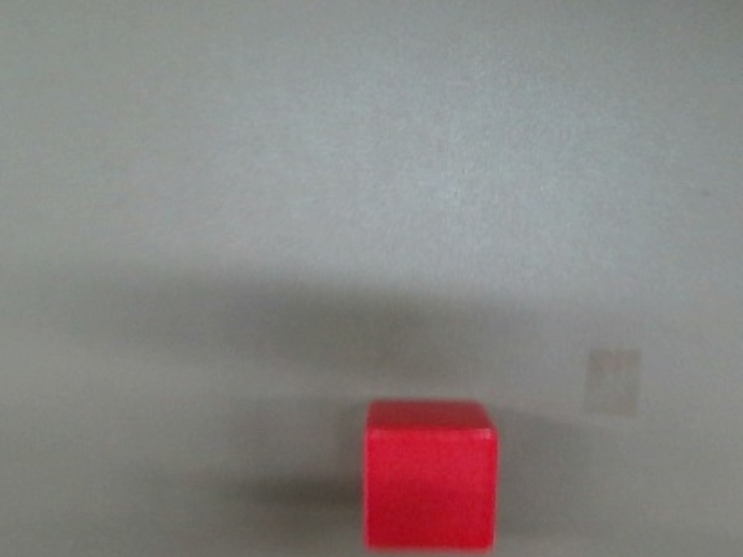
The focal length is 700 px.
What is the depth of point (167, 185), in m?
0.291
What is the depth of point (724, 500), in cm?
31.0
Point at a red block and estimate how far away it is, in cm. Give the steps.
Position in the image: (429, 451)
Endpoints: (364, 474), (496, 474)
Span in the image = 496 - 364 = 132 px
Physical span ≈ 4.9 cm
Depth = focal length × physical span / span in the image = 700 × 4.9 / 132 = 26.0 cm
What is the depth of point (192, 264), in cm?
29.6
